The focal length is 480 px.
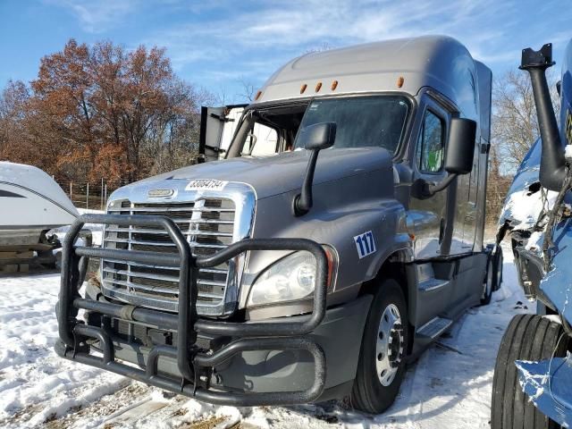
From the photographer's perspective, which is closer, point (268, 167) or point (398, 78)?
point (268, 167)

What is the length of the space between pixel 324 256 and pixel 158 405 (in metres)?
2.01

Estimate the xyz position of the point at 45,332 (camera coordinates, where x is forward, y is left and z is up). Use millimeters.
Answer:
(5332, 2658, -1297)

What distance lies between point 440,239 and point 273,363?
121 inches

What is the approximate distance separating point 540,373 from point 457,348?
3121 mm

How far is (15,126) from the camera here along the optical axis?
3884 centimetres

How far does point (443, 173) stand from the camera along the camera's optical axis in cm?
507

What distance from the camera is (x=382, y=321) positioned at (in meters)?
3.57

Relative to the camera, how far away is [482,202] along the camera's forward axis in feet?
24.2

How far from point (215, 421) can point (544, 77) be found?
2.96 m

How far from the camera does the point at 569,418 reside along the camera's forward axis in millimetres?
2137

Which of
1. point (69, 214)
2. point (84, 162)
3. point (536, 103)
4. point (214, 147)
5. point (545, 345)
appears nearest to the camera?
point (536, 103)

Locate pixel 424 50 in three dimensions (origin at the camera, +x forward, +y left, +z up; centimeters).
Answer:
(491, -140, 167)

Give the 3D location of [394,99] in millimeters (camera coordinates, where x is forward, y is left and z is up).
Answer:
(4516, -1015, 1073)

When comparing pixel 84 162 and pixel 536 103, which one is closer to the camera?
pixel 536 103

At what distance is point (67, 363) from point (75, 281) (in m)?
1.60

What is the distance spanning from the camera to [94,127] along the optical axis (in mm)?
35719

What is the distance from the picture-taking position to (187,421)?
3398 mm

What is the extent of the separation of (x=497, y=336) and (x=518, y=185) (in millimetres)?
3144

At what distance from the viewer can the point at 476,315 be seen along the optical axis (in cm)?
723

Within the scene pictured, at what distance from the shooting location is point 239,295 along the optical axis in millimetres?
2850

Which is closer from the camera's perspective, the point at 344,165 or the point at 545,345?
the point at 545,345

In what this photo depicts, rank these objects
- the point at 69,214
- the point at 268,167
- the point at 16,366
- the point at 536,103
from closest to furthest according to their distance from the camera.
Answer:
the point at 536,103
the point at 268,167
the point at 16,366
the point at 69,214
